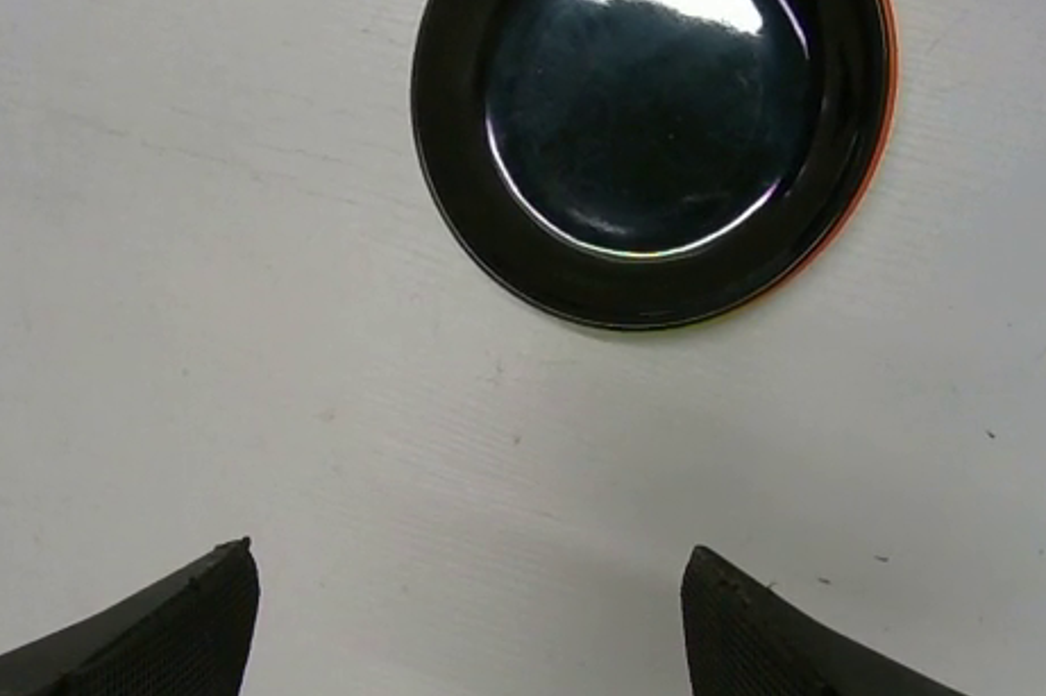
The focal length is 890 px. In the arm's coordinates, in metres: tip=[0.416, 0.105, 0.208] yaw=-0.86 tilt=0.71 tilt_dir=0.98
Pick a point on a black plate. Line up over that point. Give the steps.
Black plate: pixel (652, 87)
Spot straight below the gripper: (601, 407)
Offset right in the image ≈ 0.015 m
Offset up in the image ≈ 0.110 m
Image right, in the arm's axes = (cos(yaw), sin(yaw)) = (cos(-0.86), sin(-0.86)) = (0.652, -0.758)
Image up, in the arm's axes = (-sin(yaw), cos(yaw)) = (0.758, 0.652)
Move = offset right × image right + offset up × image up = 0.015 × (0.652, -0.758) + 0.110 × (0.758, 0.652) = (0.093, 0.060) m
New position = tip + move = (0.416, 0.105) + (0.093, 0.060) = (0.509, 0.165) m
Length of the move = √(0.093² + 0.060²) = 0.111 m
Lined up already (within 0.02 m)? 0.111 ≥ 0.02, so no
